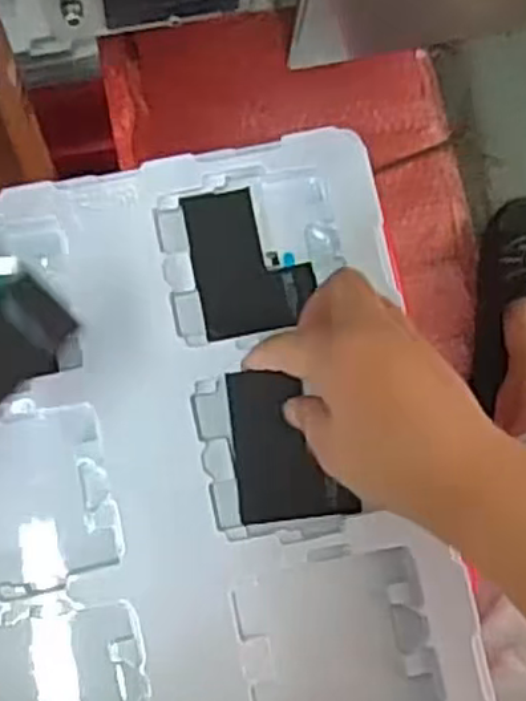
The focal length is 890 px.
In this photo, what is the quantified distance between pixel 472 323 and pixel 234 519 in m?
0.620

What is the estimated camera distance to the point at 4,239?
1.502 ft

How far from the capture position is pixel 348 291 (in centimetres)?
40.8

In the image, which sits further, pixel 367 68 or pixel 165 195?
pixel 367 68

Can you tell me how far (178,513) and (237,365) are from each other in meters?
0.080

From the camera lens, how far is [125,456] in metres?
0.442

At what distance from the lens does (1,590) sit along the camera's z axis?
428 millimetres

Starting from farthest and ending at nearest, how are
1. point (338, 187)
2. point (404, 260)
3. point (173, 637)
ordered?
point (404, 260) → point (338, 187) → point (173, 637)

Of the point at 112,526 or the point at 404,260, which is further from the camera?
the point at 404,260

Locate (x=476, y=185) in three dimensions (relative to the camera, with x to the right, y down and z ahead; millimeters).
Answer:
(235, -183, 1028)

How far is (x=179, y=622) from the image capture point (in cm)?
43.1

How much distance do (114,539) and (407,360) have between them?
0.176 meters

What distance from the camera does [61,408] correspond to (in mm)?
441

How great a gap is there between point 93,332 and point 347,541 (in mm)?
165

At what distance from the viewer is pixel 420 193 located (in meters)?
1.016

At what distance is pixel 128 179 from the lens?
0.463 metres

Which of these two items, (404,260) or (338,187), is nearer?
(338,187)

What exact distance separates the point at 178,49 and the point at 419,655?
27.67 inches

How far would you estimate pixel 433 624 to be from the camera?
0.437m

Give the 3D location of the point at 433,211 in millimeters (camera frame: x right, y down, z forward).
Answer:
(187, -152, 1015)

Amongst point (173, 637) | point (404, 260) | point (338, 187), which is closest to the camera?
point (173, 637)

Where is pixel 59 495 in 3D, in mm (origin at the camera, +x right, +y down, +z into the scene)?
(-103, 73, 439)

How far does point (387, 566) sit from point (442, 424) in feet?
0.419
